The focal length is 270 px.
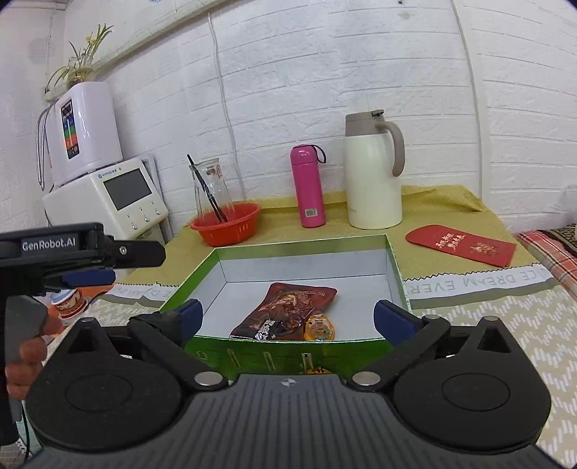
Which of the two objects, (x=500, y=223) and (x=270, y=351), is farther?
(x=500, y=223)

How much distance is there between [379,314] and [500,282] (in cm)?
31.5

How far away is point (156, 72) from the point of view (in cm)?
65.4

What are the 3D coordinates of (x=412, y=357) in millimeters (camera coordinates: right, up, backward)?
(33, -32, -61)

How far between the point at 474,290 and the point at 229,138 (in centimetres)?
66.9

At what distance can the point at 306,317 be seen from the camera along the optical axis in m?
0.320

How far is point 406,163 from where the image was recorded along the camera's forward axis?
0.619m

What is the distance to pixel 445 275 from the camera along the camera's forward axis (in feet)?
1.155

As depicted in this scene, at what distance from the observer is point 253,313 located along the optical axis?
35.8cm

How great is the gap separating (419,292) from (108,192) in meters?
0.754

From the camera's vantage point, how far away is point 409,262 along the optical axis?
0.421 metres

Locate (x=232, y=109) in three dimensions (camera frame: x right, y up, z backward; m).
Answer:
(-0.155, 0.340, -0.662)

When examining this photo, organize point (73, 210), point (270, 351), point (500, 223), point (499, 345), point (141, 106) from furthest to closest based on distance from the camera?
point (141, 106)
point (73, 210)
point (500, 223)
point (270, 351)
point (499, 345)

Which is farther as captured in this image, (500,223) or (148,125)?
(148,125)

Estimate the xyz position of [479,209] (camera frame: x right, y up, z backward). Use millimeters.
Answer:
(477, 64, -553)

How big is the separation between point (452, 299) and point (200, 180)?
1.867ft

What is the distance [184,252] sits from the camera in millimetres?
640

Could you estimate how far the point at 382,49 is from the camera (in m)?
0.517

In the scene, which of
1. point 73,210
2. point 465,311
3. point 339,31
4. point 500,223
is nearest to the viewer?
point 465,311

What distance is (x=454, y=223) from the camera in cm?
51.6

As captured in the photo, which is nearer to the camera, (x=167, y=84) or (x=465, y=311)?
(x=465, y=311)

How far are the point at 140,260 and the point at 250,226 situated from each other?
0.492m

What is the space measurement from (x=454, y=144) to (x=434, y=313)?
1.602 feet
